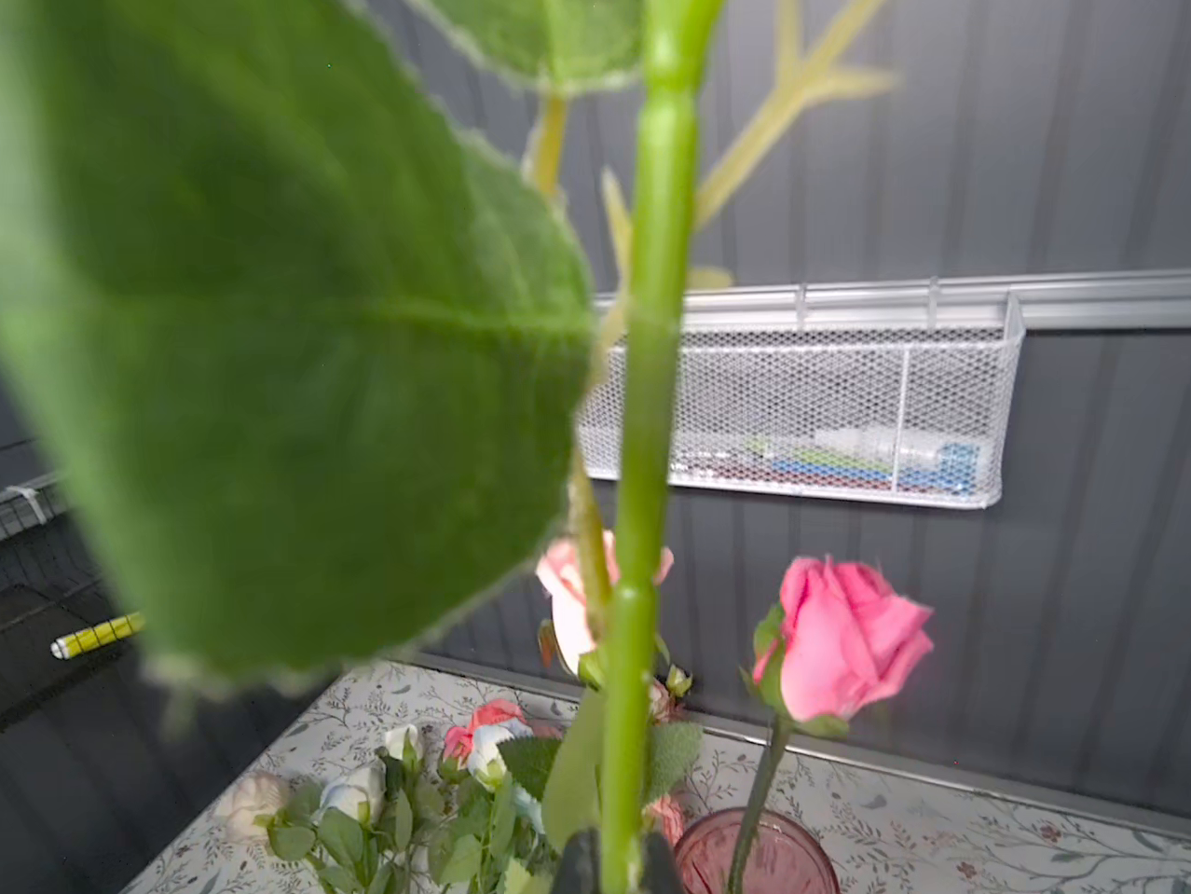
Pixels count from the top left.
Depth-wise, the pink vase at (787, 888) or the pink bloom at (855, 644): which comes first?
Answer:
the pink bloom
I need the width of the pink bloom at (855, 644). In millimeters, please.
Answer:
48 mm
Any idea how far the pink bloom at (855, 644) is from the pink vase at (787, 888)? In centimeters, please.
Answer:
25.2 cm
